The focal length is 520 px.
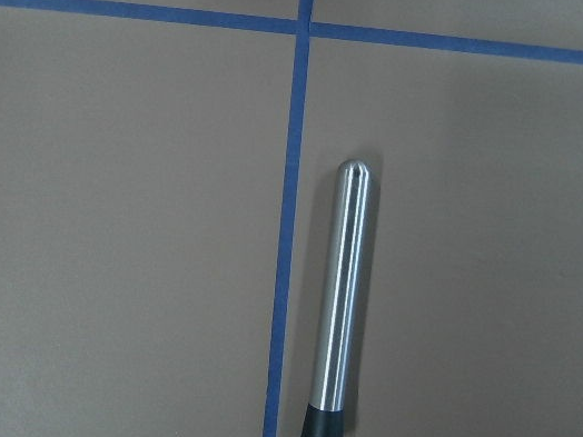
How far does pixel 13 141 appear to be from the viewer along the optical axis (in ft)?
1.12

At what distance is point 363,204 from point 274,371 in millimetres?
136

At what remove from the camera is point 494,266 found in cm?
38.2

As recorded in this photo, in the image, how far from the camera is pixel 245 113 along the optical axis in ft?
1.17

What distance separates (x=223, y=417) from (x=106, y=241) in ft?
0.49

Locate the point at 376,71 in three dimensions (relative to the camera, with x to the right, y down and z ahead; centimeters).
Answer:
(5.9, -10.2, 36.2)

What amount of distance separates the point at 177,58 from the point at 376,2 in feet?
0.47

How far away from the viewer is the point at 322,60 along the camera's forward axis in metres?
0.36

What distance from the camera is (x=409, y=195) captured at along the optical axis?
14.63 inches

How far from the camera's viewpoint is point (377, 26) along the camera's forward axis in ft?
1.18

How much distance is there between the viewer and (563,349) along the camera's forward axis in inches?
15.46

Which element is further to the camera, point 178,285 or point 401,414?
point 401,414

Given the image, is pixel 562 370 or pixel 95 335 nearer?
pixel 95 335

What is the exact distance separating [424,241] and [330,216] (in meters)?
0.07

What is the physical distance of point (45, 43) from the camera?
0.34m

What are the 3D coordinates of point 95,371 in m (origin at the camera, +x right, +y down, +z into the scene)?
(-0.138, 0.108, 0.359)

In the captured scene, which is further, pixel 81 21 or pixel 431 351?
pixel 431 351

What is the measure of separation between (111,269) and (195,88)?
0.451 ft

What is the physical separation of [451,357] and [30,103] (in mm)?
345

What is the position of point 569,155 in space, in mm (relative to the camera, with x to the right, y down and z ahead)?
(201, -46, 381)

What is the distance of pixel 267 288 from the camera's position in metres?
0.37
